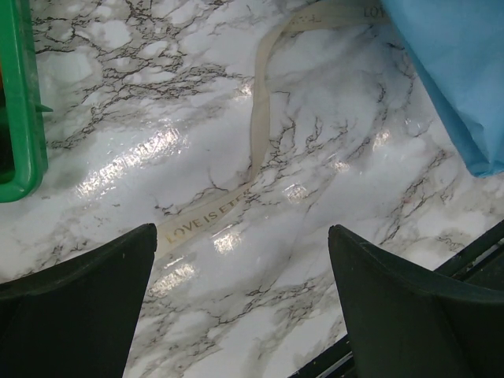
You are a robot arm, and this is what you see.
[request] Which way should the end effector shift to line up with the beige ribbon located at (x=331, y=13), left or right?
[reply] right
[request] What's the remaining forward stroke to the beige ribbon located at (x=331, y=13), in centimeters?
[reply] roughly 23.5 centimeters
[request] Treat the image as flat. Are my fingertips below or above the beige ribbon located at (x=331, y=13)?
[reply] below
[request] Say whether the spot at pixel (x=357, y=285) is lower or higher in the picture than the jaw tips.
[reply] lower
